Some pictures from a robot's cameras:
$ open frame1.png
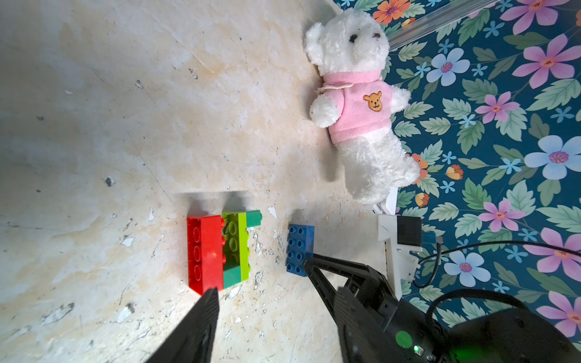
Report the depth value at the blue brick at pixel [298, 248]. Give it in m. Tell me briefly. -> The depth is 0.282 m.
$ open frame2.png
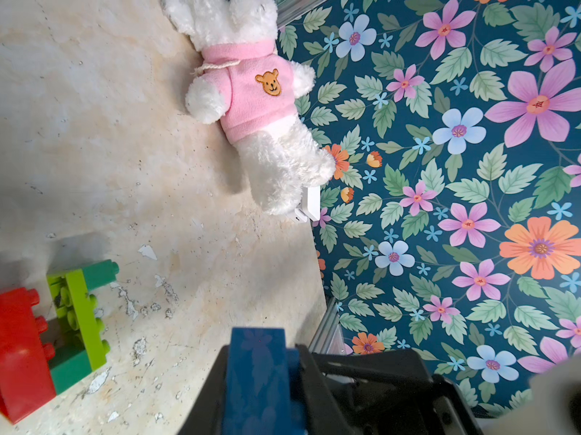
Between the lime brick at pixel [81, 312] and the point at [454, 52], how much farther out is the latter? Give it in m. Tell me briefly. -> Depth difference is 0.380 m.
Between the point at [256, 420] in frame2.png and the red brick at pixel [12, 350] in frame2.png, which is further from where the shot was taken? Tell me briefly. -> The red brick at pixel [12, 350] in frame2.png is further.
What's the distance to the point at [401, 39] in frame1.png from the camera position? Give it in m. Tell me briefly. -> Depth: 0.597 m.
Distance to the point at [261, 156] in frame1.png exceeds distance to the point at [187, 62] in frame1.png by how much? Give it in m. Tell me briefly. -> 0.065 m more distance.
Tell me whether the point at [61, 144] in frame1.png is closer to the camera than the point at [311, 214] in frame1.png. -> Yes
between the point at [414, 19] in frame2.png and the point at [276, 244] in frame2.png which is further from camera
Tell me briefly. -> The point at [414, 19] in frame2.png lies farther out.
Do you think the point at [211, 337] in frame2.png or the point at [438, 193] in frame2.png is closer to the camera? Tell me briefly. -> The point at [211, 337] in frame2.png is in front.
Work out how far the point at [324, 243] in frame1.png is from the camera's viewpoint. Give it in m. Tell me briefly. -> It's roughly 0.368 m from the lens.
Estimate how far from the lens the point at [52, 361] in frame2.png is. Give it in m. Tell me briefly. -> Somewhere near 0.134 m.
